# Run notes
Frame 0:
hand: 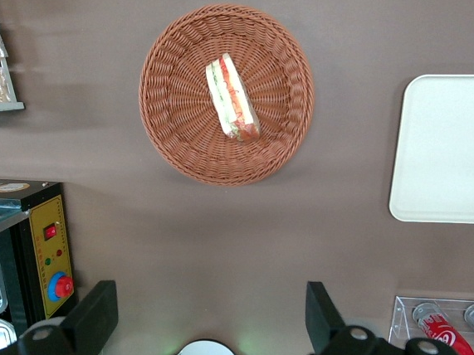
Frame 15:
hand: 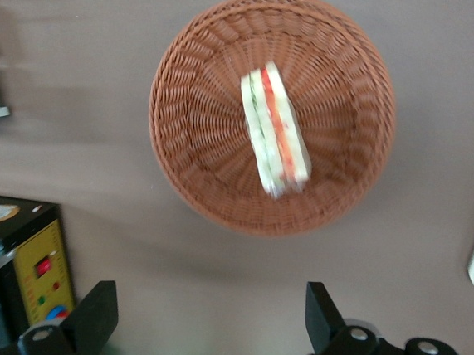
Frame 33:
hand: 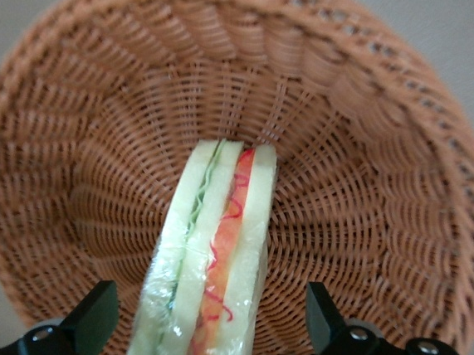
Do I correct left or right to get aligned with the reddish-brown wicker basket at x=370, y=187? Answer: Right
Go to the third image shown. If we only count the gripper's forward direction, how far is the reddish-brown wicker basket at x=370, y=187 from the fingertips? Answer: 0.032 m
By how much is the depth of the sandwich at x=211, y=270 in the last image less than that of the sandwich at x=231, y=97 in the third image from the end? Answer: 0.343 m
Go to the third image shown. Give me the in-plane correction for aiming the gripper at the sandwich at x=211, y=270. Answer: 0.000 m to the left; 0.015 m up
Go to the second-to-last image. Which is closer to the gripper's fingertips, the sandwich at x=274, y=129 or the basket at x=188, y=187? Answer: The sandwich
